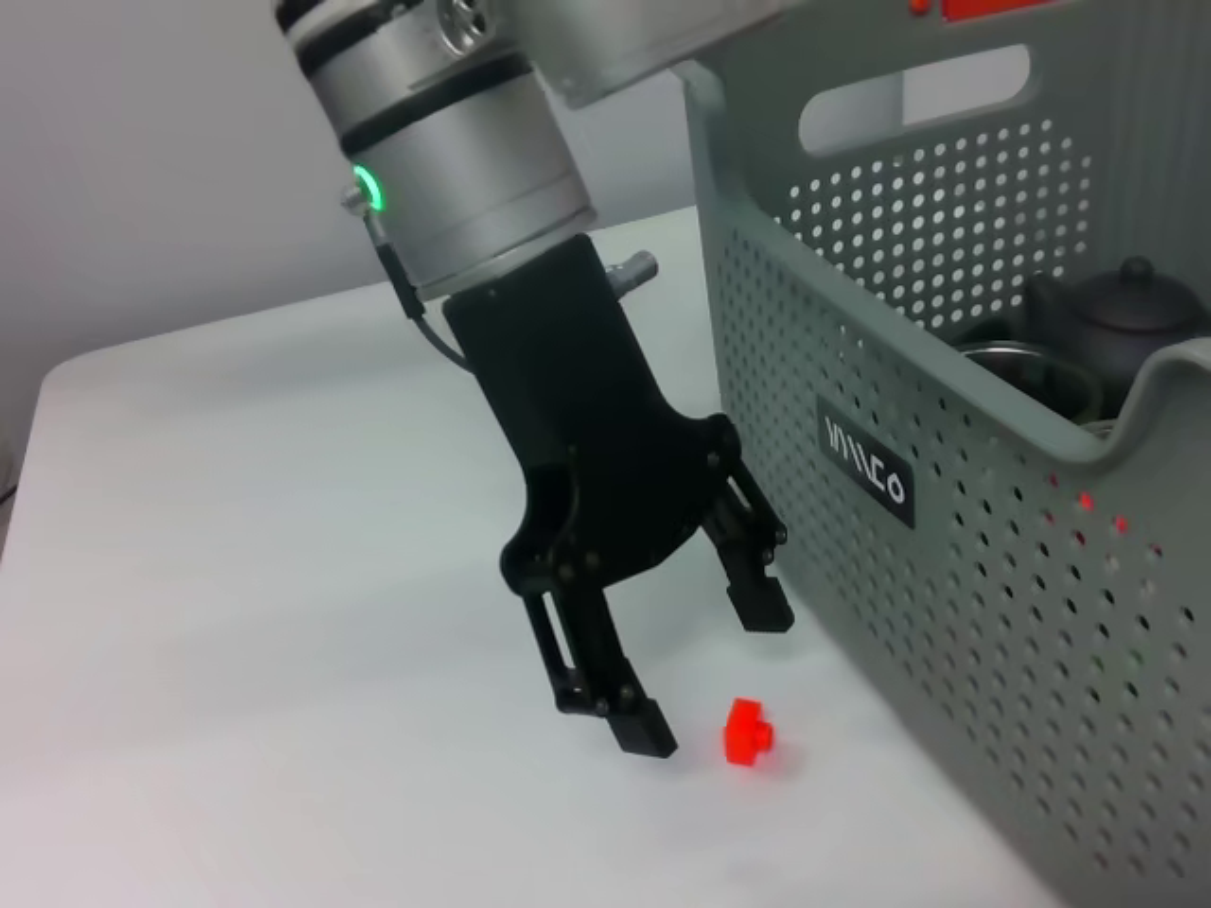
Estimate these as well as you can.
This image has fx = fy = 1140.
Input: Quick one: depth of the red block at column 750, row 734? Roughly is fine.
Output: approx. 38 centimeters
